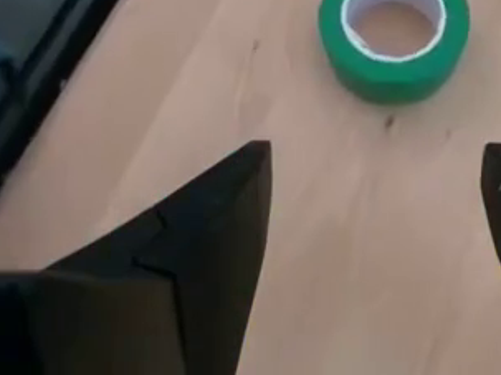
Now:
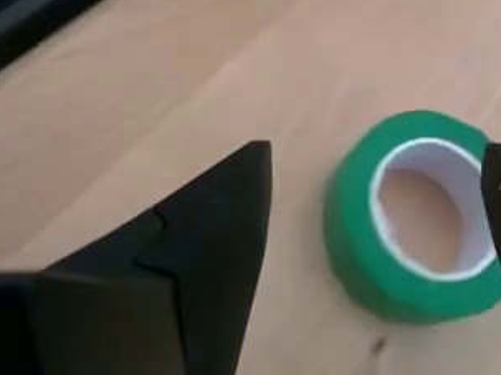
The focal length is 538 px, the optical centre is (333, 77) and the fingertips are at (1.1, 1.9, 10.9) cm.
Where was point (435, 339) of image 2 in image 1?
[429, 102]
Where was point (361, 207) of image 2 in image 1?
[340, 36]
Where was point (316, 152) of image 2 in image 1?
[306, 15]
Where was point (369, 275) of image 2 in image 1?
[361, 76]
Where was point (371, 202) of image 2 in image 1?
[344, 29]
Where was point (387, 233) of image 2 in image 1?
[365, 45]
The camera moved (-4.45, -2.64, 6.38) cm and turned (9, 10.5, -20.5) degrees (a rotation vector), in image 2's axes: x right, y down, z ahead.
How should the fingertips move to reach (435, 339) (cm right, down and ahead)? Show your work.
In image 1: (429, 102)
Lens distortion: small
With the camera's turn undone = (429, 102) rotated by (-9, -10.5, 20.5) degrees = (302, 201)
Shift in y = 201 - 339 = -138 px
Pixels from centre = 201 - 77 = 124 px
Depth = (focal length × move down - pixels from centre × move ahead) / shift = (538 × (-2.64) - 124 × 6.38) / (-138) = (-1420.32 - 791.12) / (-138) = -2211.44 / (-138) = 16.0 cm
Right of the camera = (x - centre x) × depth / focal length = (435 - 333) × 16.0 / 538 = 3.0 cm
Down from the camera = (y - centre y) × depth / focal length = (339 - 77) × 16.0 / 538 = 7.8 cm
Offset = (right, down, depth) - fingertips = (3.0, 7.8, 16.0) - (1.1, 1.9, 10.9) = (1.9, 5.9, 5.1) cm
Would closing now pinch that exact spot? no
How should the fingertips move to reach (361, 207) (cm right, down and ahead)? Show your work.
In image 1: (340, 36)
Lens distortion: small
With the camera's turn undone = (340, 36) rotated by (-9, -10.5, 20.5) degrees = (241, 107)
Shift in x = 241 - 361 = -120 px
Pixels from centre = 241 - 333 = -92 px
Depth = (focal length × move right - pixels from centre × move ahead) / shift = (538 × (-4.45) - (-92) × 6.38) / (-120) = (-2394.1 - (-586.96)) / (-120) = -1807.14 / (-120) = 15.1 cm
Right of the camera = (x - centre x) × depth / focal length = (361 - 333) × 15.1 / 538 = 0.8 cm
Down from the camera = (y - centre y) × depth / focal length = (207 - 77) × 15.1 / 538 = 3.6 cm
Offset = (right, down, depth) - fingertips = (0.8, 3.6, 15.1) - (1.1, 1.9, 10.9) = (-0.3, 1.7, 4.2) cm
Would closing now pinch that exact spot? no
